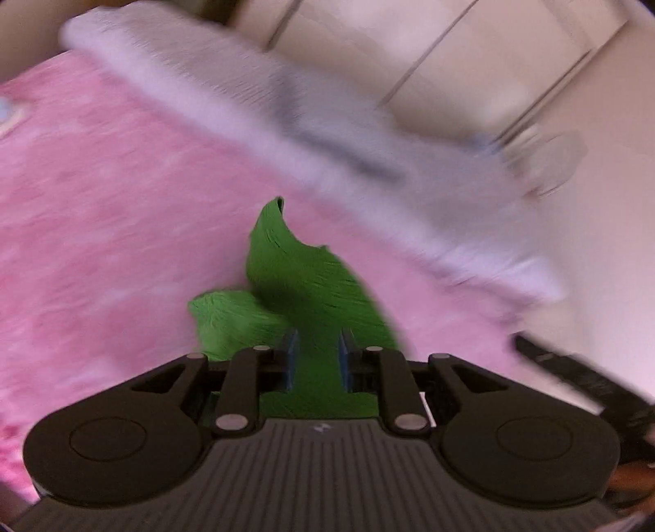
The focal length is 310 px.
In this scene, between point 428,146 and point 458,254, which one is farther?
point 428,146

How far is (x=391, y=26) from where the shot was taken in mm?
1315

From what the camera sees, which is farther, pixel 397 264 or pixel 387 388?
pixel 397 264

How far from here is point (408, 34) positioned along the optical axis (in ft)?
4.365

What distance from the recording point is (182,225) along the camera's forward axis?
1.763 feet

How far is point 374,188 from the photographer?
772 millimetres

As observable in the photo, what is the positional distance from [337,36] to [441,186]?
1189mm

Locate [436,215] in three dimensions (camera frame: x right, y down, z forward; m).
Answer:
(0.337, -0.139, 0.846)

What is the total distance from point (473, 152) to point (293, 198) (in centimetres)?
91.1

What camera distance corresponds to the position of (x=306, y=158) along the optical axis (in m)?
0.699

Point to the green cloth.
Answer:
(303, 278)

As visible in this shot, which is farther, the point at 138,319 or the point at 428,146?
the point at 428,146

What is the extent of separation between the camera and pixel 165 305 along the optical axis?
446 mm

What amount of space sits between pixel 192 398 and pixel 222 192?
611mm

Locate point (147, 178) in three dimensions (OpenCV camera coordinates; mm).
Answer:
(-355, -174, 538)

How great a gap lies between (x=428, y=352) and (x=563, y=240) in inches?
38.69

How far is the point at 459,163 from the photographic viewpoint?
3.533ft

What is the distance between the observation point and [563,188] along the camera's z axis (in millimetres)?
1172
